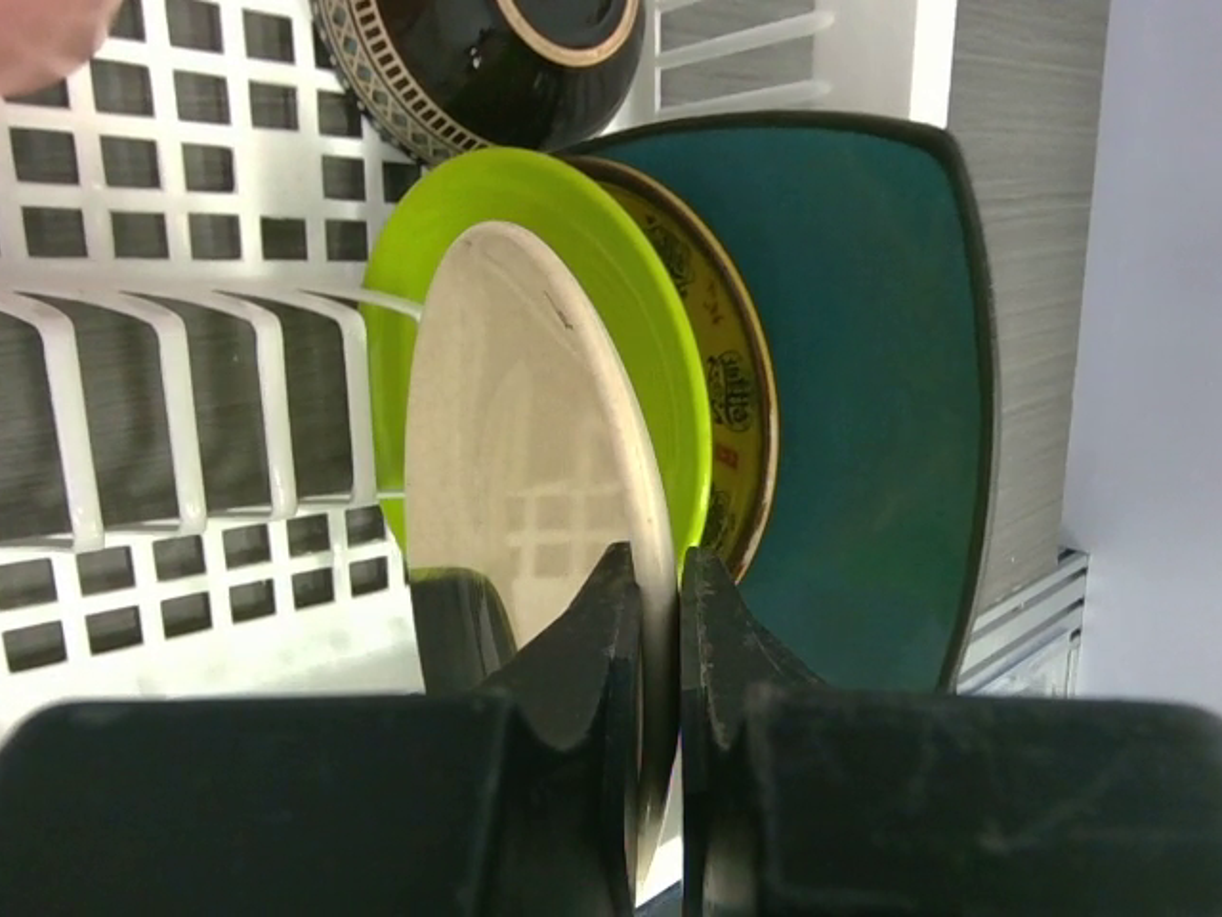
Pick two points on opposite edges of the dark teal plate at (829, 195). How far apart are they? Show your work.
True size: about 15.2 cm
Opposite edges: (752, 113), (960, 659)
Size in pixels = sqrt((960 - 752)^2 + (659 - 113)^2) = 584 px
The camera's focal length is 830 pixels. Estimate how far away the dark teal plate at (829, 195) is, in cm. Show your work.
Distance from the camera = focal length * true size / size in pixels = 830 * 15.2 / 584 = 21.6 cm
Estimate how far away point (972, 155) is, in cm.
50.7
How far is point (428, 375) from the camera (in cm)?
22.0
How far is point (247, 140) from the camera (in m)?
0.250
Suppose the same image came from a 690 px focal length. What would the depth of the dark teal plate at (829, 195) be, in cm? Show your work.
Distance from the camera = focal length * true size / size in pixels = 690 * 15.2 / 584 = 18.0 cm
